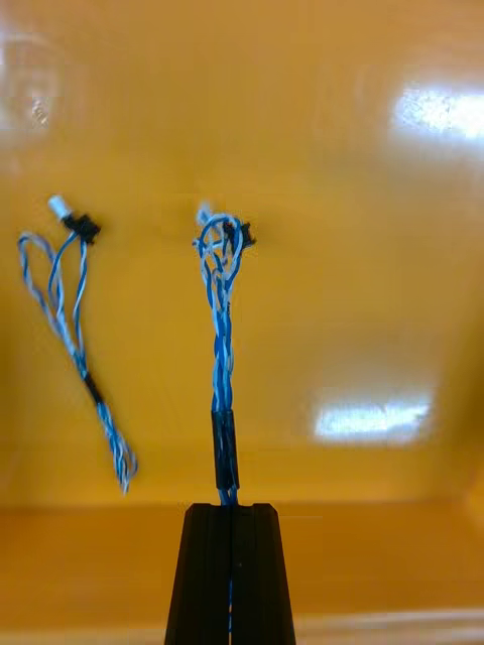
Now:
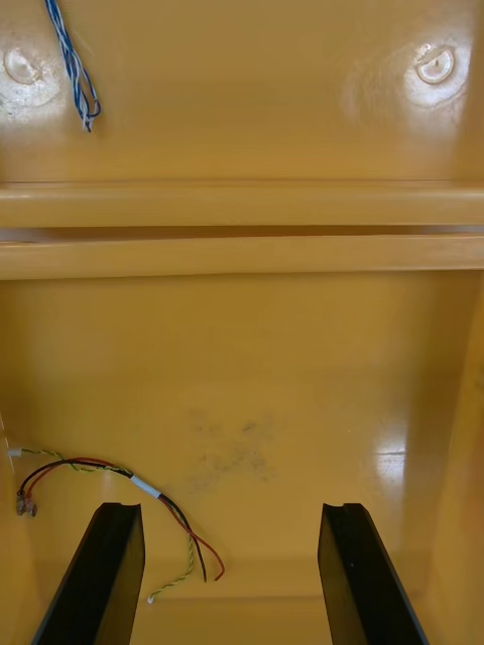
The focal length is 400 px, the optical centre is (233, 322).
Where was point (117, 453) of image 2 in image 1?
out of view
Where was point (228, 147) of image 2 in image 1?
[247, 487]
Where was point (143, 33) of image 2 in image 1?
[183, 421]
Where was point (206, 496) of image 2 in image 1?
out of view
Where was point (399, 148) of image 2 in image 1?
[386, 483]
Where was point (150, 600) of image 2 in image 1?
out of view
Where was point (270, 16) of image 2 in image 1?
[296, 411]
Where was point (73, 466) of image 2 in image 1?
out of view
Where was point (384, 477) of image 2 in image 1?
out of view
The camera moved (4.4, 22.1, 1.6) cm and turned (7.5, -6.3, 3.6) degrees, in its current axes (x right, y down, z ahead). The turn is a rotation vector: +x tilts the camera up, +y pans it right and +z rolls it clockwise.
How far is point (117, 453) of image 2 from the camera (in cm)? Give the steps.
Match in image 1: out of view, so can't triangulate
Depth ~ 26.6 cm
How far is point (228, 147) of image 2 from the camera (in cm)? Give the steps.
Match in image 1: (247, 487)
Lens distortion: small
Corrected for the turn = (247, 487) rotated by (-7.5, 6.3, -3.6) degrees = (307, 552)
Disparity in y = 552 - 147 = 405 px
Pixels from centre = 552 - 322 = 230 px
Depth = (focal length * move down - pixels from centre * move ahead) / disparity = (400 * 22.1 - 230 * 1.6) / 405 = (8840 - 368) / 405 = 8472 / 405 = 20.9 cm
